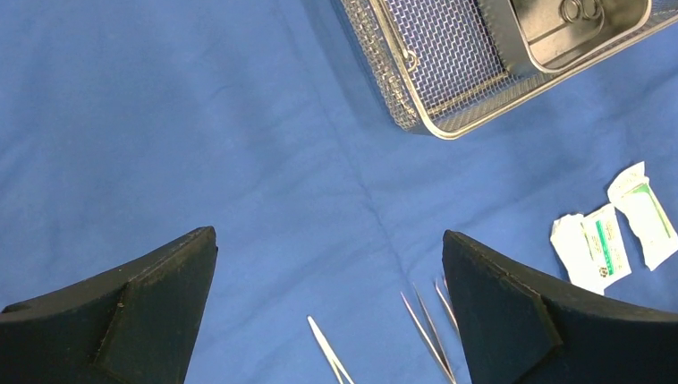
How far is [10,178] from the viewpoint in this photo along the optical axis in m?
0.287

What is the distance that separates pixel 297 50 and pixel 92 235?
230 mm

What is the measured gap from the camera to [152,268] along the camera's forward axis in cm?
9.8

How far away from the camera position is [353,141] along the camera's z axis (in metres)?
0.361

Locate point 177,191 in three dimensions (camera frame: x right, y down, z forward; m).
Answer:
(-0.135, -0.001, 0.321)

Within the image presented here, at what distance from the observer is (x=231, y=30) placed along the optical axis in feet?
1.062

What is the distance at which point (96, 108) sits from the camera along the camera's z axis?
0.299 meters

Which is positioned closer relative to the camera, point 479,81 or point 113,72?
point 113,72

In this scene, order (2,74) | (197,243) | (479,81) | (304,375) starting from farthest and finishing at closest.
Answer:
1. (479,81)
2. (304,375)
3. (2,74)
4. (197,243)

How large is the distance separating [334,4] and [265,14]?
6.3 centimetres

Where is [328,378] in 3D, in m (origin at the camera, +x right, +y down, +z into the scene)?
(-0.010, 0.178, 0.370)

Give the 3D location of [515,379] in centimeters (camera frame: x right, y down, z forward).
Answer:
(4.1, 4.4, 9.1)

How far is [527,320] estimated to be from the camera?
0.277 ft

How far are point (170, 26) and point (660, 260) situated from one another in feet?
1.966

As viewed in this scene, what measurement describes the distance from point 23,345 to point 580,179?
0.500 m

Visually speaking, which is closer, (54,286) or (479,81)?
(54,286)

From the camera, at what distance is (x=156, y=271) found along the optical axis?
3.88 inches

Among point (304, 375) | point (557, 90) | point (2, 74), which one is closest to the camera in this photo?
point (2, 74)

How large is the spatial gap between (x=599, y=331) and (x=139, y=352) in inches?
3.72

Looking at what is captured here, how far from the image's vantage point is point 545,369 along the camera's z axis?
0.256ft

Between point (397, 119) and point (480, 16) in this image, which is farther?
point (480, 16)

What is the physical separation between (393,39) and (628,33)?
0.259 meters

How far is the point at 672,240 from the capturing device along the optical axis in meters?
0.474
